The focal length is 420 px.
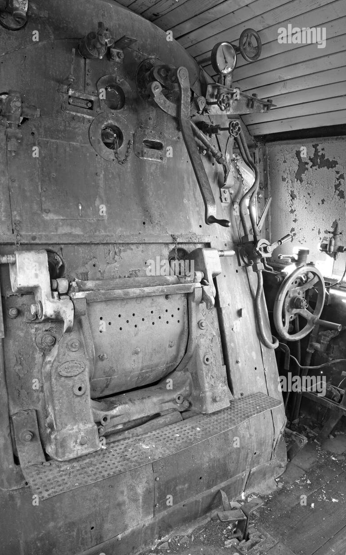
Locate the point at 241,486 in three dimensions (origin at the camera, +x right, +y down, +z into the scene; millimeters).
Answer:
(489, 1499, 2980)

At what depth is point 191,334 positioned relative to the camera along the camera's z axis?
9.67 feet

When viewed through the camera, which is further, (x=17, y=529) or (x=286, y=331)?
(x=286, y=331)

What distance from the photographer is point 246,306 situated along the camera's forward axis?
3.44m

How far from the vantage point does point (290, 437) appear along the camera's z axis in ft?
12.0

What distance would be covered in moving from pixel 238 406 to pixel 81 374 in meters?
1.28

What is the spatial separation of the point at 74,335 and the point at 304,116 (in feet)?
10.7

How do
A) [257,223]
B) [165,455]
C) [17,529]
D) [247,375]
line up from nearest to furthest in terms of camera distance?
[17,529], [165,455], [247,375], [257,223]

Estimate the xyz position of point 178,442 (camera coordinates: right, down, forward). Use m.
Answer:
(0.04, 1.02, 2.59)

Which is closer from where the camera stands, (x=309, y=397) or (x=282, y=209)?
(x=309, y=397)

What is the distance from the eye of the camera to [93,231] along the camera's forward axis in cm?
263

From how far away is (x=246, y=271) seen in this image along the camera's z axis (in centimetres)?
350

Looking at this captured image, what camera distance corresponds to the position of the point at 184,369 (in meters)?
2.99

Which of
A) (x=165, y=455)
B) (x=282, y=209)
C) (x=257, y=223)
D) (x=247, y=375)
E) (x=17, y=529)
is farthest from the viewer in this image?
(x=282, y=209)

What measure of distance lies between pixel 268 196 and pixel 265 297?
162 cm

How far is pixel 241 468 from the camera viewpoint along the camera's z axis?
2949mm

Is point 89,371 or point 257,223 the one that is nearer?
point 89,371

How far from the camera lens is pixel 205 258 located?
304cm

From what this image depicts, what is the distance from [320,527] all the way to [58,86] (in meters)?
3.31

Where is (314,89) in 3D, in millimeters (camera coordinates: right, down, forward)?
(1292, -1716, 3922)

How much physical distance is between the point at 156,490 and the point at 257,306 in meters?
1.64

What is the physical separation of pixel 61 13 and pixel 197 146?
1.21m

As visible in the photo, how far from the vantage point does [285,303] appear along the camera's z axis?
3541mm
